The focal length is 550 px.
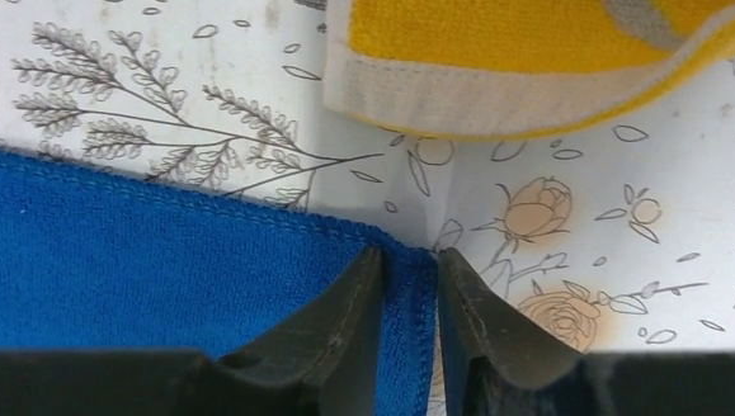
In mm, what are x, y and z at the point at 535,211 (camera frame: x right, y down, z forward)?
(45, 1, 145)

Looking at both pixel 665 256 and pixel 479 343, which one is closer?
pixel 479 343

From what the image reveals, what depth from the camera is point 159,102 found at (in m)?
0.14

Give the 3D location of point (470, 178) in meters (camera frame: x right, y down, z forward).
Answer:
(0.027, -0.008, 0.142)

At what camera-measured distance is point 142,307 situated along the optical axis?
16.2 centimetres

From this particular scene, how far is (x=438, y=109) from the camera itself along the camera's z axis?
4.70 inches

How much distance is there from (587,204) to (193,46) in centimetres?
10.7

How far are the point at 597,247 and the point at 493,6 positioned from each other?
0.07 meters

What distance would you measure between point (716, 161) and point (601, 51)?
5.2 cm

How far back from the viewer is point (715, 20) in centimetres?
8.2

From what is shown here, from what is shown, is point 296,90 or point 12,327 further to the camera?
point 12,327

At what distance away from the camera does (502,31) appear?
11.8 centimetres

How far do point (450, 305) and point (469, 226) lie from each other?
0.04 metres

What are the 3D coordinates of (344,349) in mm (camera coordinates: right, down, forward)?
(-3, 20, 80)

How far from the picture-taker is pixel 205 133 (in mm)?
142

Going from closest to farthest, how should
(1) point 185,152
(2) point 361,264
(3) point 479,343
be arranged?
(3) point 479,343 < (2) point 361,264 < (1) point 185,152

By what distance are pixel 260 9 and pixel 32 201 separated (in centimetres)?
8.0

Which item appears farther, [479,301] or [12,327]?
[12,327]

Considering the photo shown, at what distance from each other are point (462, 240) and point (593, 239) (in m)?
0.04

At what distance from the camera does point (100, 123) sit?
0.467 feet

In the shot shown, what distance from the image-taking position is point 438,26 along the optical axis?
120 millimetres

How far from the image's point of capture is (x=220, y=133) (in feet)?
0.46

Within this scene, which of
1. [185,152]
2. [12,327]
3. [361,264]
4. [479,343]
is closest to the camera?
[479,343]
